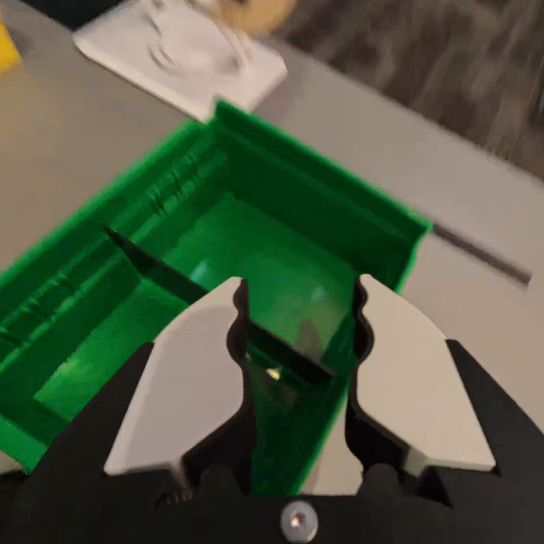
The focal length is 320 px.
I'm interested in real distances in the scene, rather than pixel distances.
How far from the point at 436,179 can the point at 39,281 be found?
1.418 feet

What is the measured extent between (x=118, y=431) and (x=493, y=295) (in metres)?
0.398

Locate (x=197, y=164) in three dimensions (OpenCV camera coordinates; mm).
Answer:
(-61, -92, 299)

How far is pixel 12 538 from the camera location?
0.174 feet

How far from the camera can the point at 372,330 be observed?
93mm

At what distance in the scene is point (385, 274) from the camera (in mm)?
286

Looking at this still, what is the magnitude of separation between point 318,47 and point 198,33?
150.9 cm

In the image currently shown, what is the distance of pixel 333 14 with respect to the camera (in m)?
1.838

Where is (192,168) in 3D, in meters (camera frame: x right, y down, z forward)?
(-0.066, -0.088, 0.298)

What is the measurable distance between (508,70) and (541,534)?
2.473m

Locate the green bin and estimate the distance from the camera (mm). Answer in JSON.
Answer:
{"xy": [294, 181], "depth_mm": 305}

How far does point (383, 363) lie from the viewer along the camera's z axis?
0.264 ft

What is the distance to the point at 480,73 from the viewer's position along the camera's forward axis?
1.747 m

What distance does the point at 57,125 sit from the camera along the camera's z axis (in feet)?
1.295

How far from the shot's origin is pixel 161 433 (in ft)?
0.222
